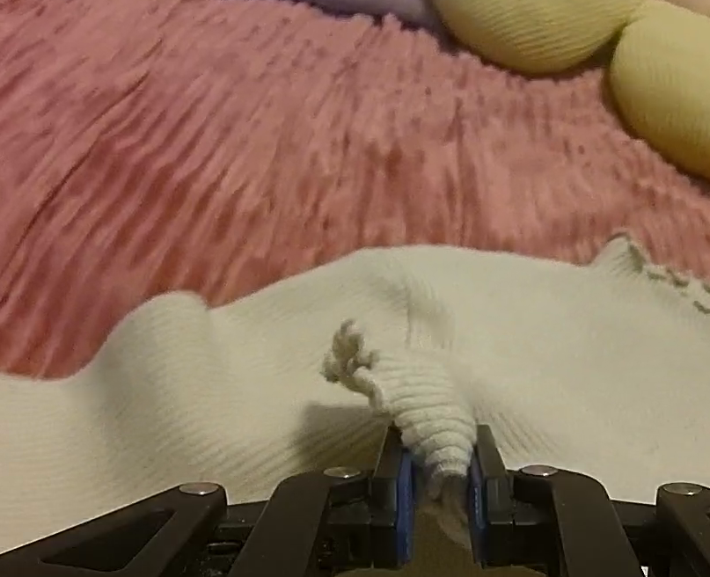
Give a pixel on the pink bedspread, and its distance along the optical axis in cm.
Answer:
[150, 160], 30.5 cm

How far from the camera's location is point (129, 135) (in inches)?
12.63

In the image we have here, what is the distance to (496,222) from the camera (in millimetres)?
315

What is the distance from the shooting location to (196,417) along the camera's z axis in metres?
0.19

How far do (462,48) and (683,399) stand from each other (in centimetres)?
34.7

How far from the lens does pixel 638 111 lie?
0.44m

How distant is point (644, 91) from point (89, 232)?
15.23 inches

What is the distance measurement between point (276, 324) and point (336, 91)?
209 mm

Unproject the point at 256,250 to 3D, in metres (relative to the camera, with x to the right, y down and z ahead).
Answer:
(-0.042, -0.016, 0.277)

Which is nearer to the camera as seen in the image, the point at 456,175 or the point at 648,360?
the point at 648,360

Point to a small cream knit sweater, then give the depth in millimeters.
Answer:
[652,371], 255 millimeters

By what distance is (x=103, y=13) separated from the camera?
16.86 inches

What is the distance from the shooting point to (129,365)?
20.2cm

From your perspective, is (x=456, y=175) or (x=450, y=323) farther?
(x=456, y=175)

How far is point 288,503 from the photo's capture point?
9.2 cm

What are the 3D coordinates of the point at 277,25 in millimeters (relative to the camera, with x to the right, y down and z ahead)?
(-60, -191, 453)

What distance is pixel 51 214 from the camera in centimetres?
26.4

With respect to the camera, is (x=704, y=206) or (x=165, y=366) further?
(x=704, y=206)

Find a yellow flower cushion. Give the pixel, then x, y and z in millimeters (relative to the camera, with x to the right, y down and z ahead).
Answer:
(678, 28), at (262, -217, 466)

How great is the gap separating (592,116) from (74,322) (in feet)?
1.25
